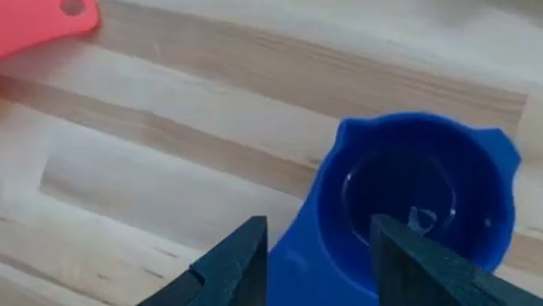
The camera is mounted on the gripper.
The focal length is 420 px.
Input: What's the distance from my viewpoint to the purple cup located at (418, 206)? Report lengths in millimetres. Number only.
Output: 196
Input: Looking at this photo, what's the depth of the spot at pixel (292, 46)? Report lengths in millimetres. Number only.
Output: 212
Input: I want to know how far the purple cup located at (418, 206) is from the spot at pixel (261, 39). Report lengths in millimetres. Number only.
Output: 115
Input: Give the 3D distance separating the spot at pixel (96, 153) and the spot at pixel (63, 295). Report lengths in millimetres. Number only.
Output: 83
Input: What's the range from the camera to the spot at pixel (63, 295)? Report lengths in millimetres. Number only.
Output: 234
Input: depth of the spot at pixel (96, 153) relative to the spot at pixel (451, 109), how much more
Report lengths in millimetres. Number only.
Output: 31
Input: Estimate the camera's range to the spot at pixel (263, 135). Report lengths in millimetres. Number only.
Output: 215
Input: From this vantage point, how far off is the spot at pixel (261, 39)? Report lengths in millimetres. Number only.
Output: 215
